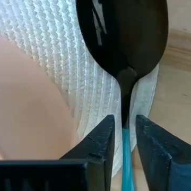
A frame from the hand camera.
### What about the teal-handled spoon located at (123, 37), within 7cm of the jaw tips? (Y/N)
Y.

